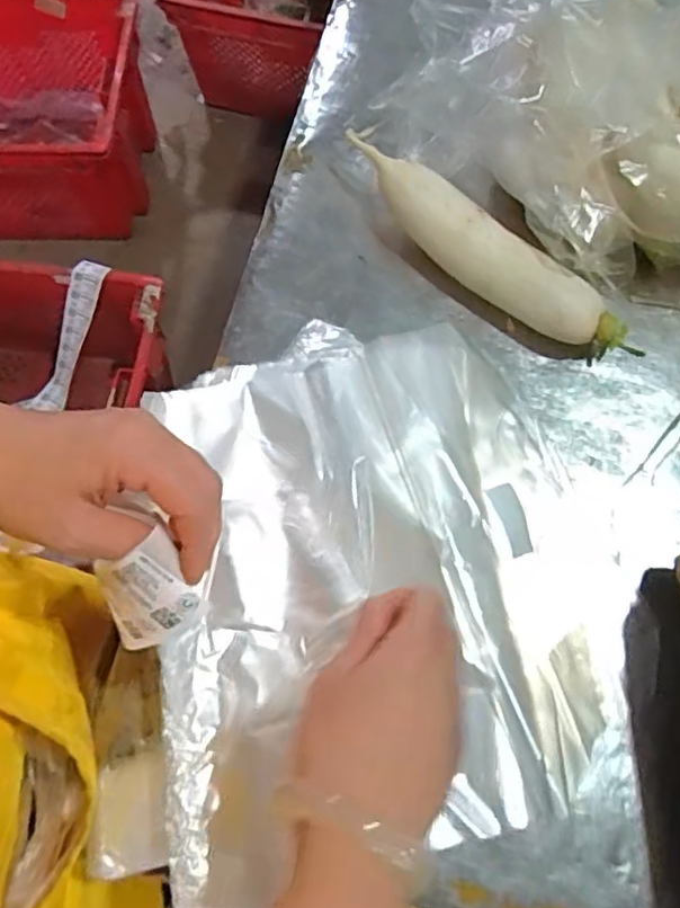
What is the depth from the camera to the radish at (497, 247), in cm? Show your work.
Edges: (347, 140), (642, 353)
Physical size parallel to the image plane ≈ 31.0 cm
Size in pixels = √((642 − 347)² + (353 − 140)²) = 364 px
Focal length ≈ 680 px
Distance = focal length × physical size / size in pixels = 680 × 31.0 / 364 = 57.9 cm
